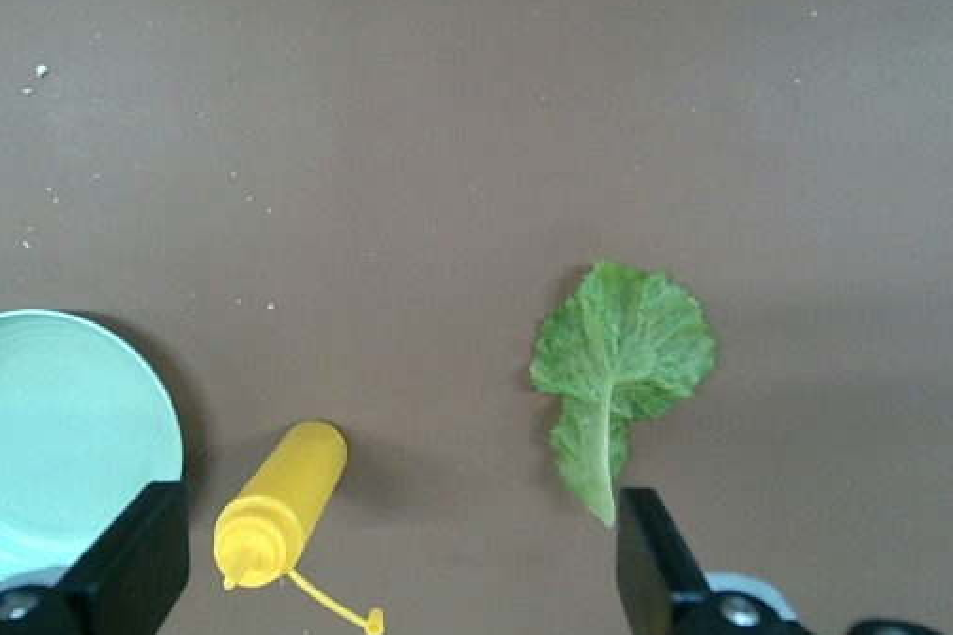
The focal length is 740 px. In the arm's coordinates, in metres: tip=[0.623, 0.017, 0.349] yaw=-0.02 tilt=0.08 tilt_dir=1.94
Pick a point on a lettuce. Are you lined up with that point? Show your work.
Lettuce: at (620, 366)
Where the gripper would land: (453, 300)
Offset right in the image ≈ 0.112 m
Offset up in the image ≈ -0.044 m
Image right, in the arm's axes = (cos(yaw), sin(yaw)) = (cos(-0.02), sin(-0.02)) = (1.000, -0.020)
Image up, in the arm's axes = (-sin(yaw), cos(yaw)) = (0.020, 1.000)
Move = offset right × image right + offset up × image up = 0.112 × (1.000, -0.020) + (-0.044) × (0.020, 1.000) = (0.111, -0.046) m
New position = tip + move = (0.623, 0.017) + (0.111, -0.046) = (0.734, -0.029) m
Length of the move = √(0.111² + (-0.046)²) = 0.120 m
Lined up (within 0.02 m)? 0.120 ≥ 0.02, so no
